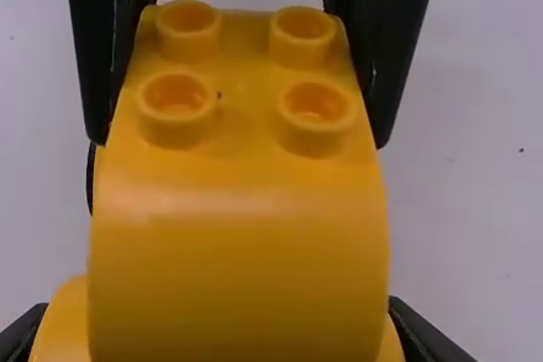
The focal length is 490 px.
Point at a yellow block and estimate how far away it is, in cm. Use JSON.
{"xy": [238, 260], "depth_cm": 5.6}
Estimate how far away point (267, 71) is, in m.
0.074
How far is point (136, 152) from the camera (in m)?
0.062
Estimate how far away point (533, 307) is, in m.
0.110
